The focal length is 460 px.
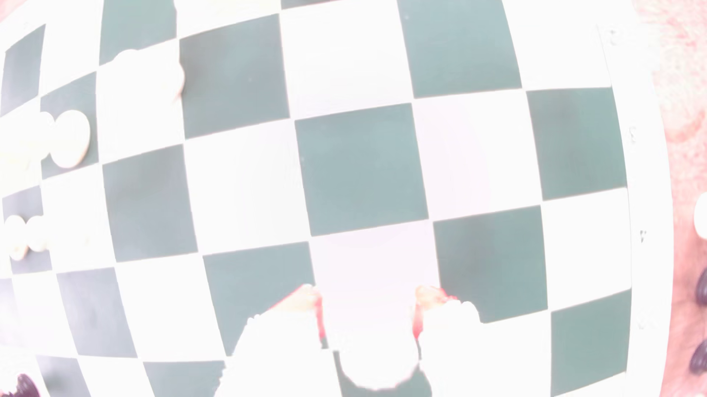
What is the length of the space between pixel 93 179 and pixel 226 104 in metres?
0.060

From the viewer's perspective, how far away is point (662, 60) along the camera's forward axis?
5.37 inches

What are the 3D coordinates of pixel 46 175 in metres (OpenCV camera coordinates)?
(-0.132, -0.013, 0.137)

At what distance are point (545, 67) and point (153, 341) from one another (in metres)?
0.168

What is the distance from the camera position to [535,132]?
0.138 metres

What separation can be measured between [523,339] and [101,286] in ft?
0.507

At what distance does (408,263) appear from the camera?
5.51 inches

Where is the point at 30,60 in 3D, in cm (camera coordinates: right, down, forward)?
(-15.6, -6.7, 13.3)

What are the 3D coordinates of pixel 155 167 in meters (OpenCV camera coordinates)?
(-0.073, -0.014, 0.137)

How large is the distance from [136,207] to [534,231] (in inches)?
5.29

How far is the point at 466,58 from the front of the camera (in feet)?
0.447

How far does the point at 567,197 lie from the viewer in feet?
0.457

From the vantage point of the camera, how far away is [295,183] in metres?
0.138

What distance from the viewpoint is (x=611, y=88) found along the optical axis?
0.137m

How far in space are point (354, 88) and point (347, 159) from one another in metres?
0.023

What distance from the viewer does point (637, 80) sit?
0.449 ft

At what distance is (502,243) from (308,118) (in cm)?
7.2

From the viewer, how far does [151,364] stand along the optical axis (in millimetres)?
142
